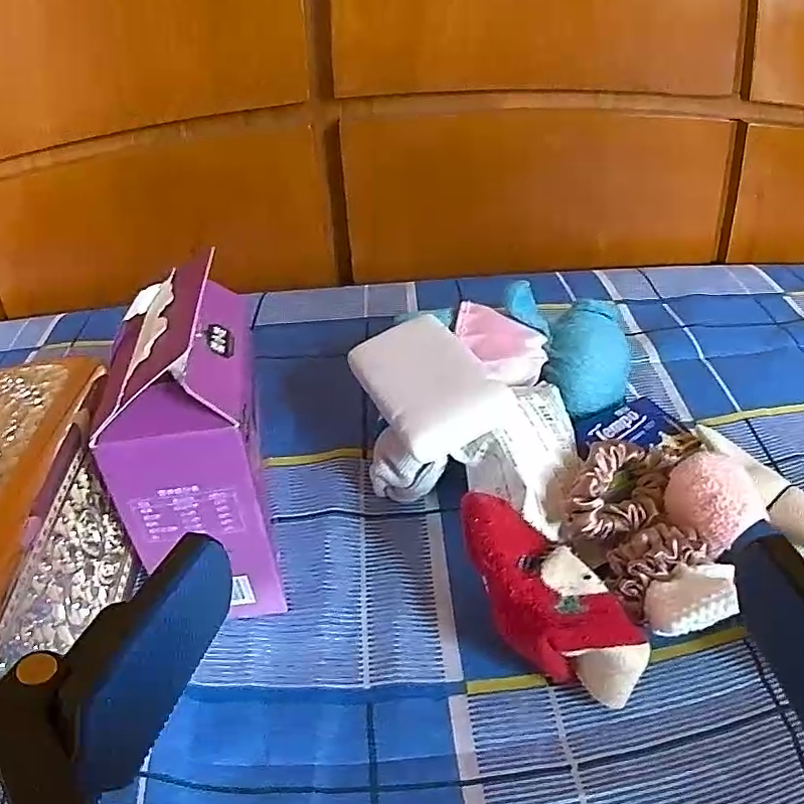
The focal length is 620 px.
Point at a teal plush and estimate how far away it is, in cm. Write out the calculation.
Position in the image: (587, 351)
Edges: (547, 361), (630, 361)
Apparent size = 630 − 547 = 83 px
Physical size ≈ 5.2 cm
Distance from the camera = focal length × physical size ÷ apparent size = 620 × 5.2 ÷ 83 = 38.8 cm
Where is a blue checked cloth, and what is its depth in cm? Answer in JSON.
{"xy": [395, 759], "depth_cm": 20.6}
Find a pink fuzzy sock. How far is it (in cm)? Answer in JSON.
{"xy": [707, 492], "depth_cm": 27.2}
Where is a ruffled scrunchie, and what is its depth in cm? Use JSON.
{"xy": [622, 507], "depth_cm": 29.0}
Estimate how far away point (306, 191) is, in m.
0.508
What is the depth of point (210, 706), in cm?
21.6
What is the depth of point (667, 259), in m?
0.601
